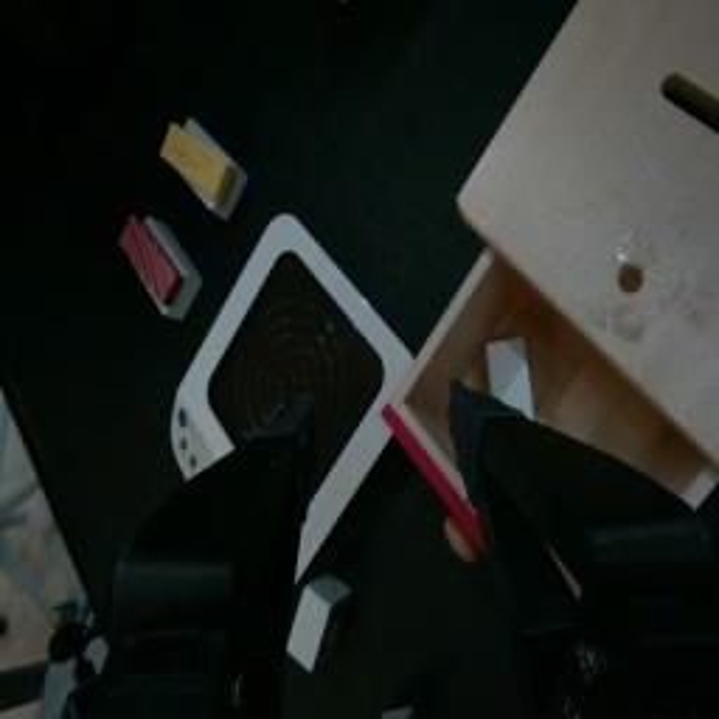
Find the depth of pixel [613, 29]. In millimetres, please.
Approx. 173 mm.
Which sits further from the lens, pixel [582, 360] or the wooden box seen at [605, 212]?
Pixel [582, 360].
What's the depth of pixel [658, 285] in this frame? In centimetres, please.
Approx. 16.3 cm.
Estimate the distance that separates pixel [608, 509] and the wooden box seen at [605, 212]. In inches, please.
Approx. 4.9 in.
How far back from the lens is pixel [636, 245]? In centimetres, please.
Approx. 16.5 cm.
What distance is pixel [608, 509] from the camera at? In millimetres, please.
Approx. 75 mm.
